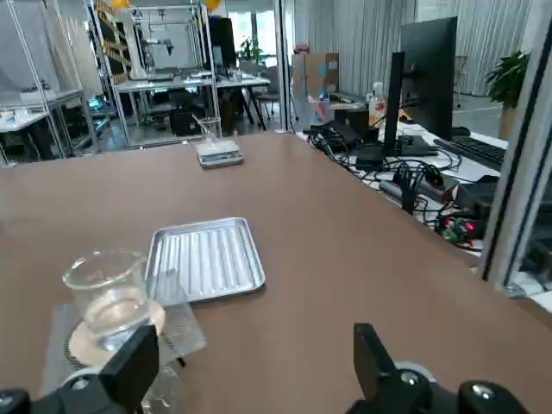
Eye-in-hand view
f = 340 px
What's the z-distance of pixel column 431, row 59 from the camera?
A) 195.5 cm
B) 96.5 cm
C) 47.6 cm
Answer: B)
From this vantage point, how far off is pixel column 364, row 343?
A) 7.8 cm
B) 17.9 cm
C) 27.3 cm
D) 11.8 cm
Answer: D)
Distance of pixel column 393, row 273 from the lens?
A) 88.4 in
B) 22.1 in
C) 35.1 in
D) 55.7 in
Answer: B)
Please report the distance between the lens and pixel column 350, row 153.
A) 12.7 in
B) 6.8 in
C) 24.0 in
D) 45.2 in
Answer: D)
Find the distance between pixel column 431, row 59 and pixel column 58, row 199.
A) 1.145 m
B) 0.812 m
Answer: A)
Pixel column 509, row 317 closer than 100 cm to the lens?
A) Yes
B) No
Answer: A)
